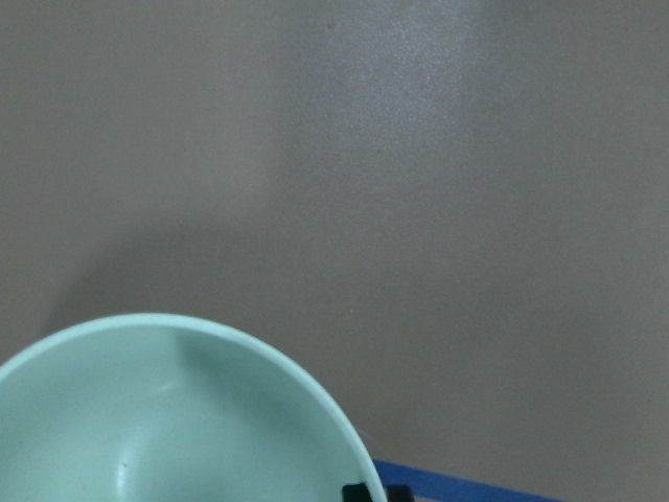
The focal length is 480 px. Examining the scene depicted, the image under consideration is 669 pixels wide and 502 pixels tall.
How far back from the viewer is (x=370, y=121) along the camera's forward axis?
188 millimetres

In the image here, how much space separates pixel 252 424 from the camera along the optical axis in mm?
180

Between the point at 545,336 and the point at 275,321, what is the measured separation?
0.338 ft

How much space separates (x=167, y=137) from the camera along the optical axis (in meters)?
0.187

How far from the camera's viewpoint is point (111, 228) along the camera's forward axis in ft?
0.607

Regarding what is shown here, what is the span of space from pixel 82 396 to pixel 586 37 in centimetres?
23.2

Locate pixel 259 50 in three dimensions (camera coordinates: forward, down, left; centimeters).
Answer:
(18.9, -7.8, 2.9)

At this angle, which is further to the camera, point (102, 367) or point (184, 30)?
point (184, 30)

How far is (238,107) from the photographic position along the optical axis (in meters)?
0.188

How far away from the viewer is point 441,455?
181 mm

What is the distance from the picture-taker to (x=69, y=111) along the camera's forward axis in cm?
18.7

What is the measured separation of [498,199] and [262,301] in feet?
0.324

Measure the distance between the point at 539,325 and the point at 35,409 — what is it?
18.1 cm

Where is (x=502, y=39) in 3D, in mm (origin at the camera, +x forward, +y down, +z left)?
(189, -83, -66)

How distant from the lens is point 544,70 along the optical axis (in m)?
0.189

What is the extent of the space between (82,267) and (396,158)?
12.8cm

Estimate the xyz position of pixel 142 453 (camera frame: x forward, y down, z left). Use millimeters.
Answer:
(177, 75, 71)

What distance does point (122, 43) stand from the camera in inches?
7.42

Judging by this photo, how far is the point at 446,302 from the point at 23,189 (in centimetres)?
16.9
